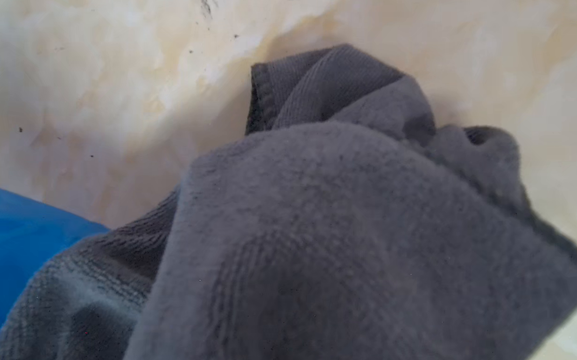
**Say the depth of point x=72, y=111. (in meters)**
0.186 meters

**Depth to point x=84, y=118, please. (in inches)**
7.2 inches

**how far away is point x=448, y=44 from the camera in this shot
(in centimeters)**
12.6 centimeters

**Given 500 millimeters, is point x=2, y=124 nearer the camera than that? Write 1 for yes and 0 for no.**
1

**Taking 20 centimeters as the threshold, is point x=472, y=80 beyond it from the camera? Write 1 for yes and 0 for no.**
0

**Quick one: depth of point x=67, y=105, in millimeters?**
187 millimeters

